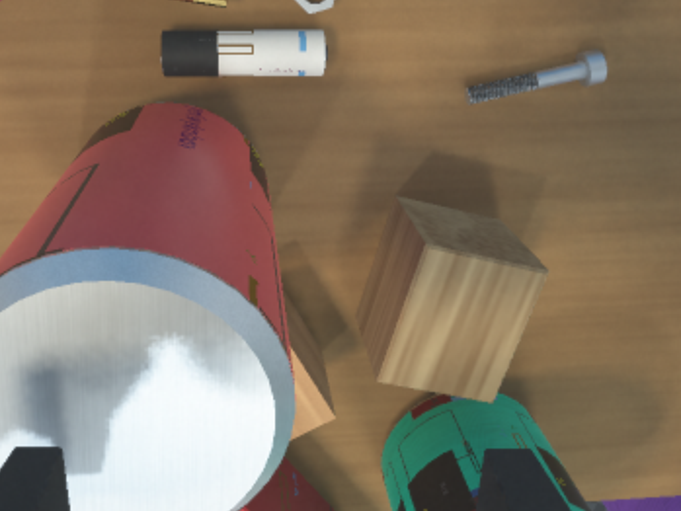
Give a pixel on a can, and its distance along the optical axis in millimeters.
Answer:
(133,334), 116 millimeters

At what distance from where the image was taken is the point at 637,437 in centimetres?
30.8

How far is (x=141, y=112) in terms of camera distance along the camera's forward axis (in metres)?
0.204

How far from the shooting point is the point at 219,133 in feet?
0.656

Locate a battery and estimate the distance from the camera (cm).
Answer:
(242, 51), 20.2 cm

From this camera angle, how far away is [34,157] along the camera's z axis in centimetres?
22.0

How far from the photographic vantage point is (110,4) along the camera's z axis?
0.667 ft

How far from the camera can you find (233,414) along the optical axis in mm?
126

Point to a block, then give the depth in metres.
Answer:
(447, 301), 0.215 metres

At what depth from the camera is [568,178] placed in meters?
0.251

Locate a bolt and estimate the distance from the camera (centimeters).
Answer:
[543,78], 22.5 centimeters
